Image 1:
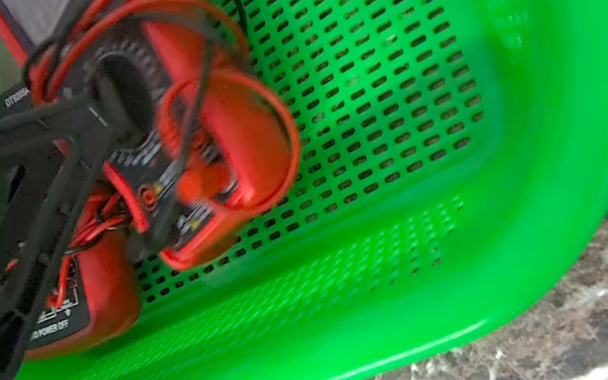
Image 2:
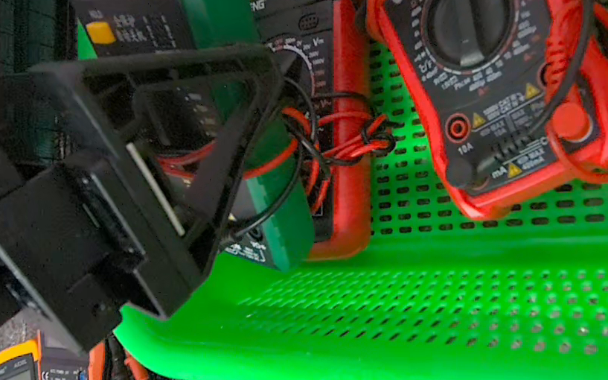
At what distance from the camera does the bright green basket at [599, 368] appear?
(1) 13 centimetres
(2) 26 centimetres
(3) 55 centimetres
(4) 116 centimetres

(1) 13 centimetres

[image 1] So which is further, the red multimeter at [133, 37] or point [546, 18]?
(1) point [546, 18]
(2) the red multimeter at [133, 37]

(2) the red multimeter at [133, 37]

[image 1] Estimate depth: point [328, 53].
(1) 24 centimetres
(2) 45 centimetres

(1) 24 centimetres

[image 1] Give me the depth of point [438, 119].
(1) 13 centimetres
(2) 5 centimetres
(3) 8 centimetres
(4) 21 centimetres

(4) 21 centimetres

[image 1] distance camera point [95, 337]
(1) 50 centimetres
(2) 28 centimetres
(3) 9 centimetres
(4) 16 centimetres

(2) 28 centimetres

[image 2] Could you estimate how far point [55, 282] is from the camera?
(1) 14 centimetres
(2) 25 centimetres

(1) 14 centimetres

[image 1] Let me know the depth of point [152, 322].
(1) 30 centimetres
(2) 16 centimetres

(1) 30 centimetres

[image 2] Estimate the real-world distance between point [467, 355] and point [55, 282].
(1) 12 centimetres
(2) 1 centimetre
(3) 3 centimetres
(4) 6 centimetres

(1) 12 centimetres

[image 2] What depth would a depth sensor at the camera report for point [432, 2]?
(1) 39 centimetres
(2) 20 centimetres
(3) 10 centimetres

(2) 20 centimetres

